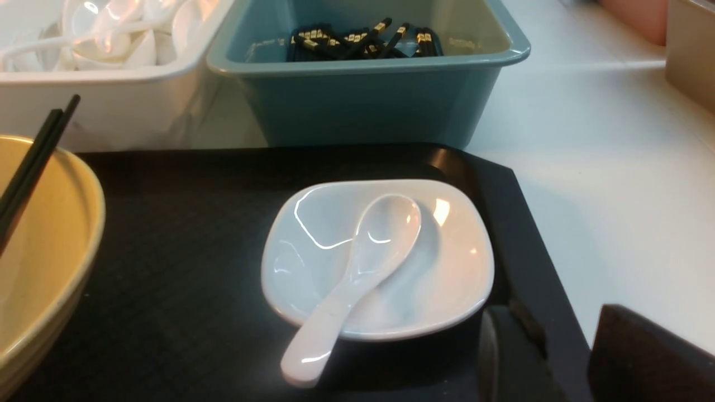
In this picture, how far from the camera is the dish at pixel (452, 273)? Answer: 28 cm
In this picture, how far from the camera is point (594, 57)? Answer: 57 cm
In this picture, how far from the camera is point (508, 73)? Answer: 55 cm
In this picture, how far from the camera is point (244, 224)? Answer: 36 cm
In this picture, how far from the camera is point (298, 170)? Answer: 41 cm
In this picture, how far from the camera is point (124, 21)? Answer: 46 cm
